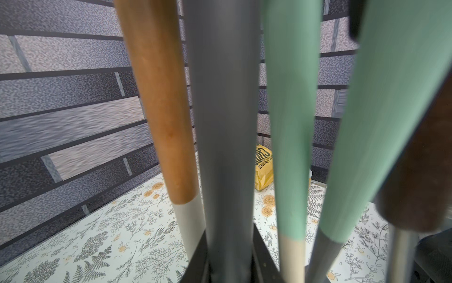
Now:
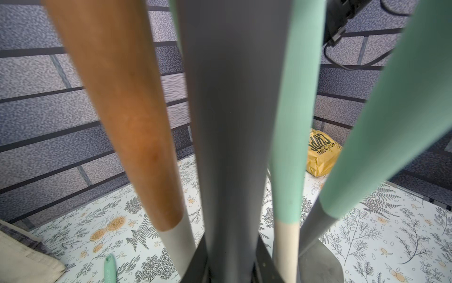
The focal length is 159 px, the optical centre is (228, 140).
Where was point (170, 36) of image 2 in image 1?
[89, 64]
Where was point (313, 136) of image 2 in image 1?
[254, 151]
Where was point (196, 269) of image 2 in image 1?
on the gripper
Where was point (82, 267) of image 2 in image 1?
out of view
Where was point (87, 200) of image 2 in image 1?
out of view
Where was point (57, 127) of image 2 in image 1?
out of view
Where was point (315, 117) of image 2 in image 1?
[255, 133]
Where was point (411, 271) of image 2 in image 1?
[340, 266]
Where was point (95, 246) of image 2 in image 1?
out of view
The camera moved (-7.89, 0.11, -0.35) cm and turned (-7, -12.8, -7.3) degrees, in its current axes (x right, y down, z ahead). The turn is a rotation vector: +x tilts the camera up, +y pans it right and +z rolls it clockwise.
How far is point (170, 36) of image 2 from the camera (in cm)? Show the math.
In image 1: (89, 64)
Lens distortion: small, but non-square pixels can throw off triangulation
Depth ≈ 51.2 cm
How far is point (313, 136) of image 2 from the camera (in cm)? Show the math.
In image 1: (254, 151)
Lens distortion: small
Without the rotation = (254, 151) rotated by (7, 12.8, 7.3) degrees = (292, 137)
Shift in x = 292 - 313 = -21 px
Pixels from centre = 292 - 228 = 64 px
Depth = (focal length · move right - pixels from centre · move ahead) / shift = (159 · (-7.89) - 64 · (-0.35)) / (-21) = (-1254.51 - (-22.4)) / (-21) = -1232.11 / (-21) = 58.7 cm
